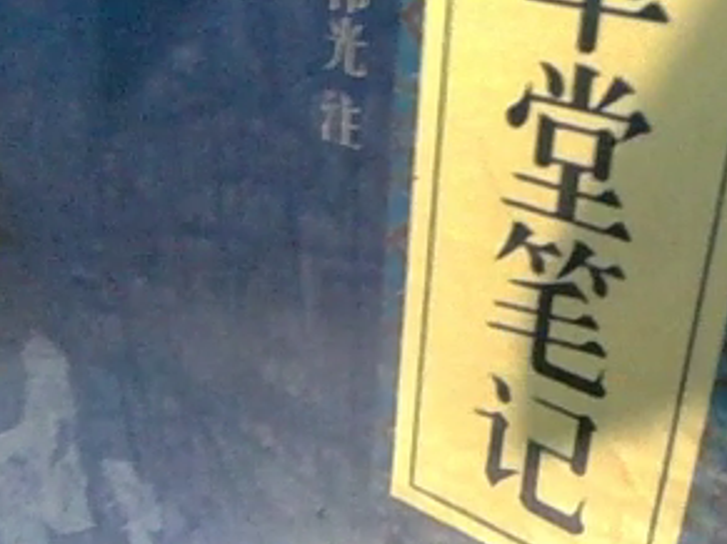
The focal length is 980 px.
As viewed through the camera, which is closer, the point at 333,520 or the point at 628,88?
the point at 628,88

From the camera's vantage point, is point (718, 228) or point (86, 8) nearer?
point (718, 228)

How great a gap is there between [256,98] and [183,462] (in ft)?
0.154

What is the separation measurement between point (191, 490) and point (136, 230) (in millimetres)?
32

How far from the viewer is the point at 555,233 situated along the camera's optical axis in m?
0.075

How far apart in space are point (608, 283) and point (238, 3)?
4.4 cm

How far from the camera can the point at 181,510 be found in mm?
122

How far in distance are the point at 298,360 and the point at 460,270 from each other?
2.4cm

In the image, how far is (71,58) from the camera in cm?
11.2

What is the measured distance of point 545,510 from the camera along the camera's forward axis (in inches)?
3.24

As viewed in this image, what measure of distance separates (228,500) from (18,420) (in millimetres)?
42

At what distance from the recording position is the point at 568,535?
81mm

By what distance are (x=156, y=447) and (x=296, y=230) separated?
41 mm

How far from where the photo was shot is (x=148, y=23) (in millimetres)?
102

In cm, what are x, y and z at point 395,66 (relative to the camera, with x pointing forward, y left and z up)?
(8.2, -0.3, 1.7)

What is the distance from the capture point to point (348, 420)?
96 millimetres

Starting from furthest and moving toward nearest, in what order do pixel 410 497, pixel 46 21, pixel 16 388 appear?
pixel 16 388, pixel 46 21, pixel 410 497

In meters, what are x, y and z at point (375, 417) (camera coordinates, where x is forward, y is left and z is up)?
(0.093, -0.001, -0.014)

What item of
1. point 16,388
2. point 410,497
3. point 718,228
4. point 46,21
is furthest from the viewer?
point 16,388

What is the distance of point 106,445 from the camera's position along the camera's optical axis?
0.129 m

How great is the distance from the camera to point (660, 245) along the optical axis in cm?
6.9

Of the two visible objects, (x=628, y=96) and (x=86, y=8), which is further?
(x=86, y=8)

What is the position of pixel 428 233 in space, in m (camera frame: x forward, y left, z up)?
(0.084, -0.006, 0.003)
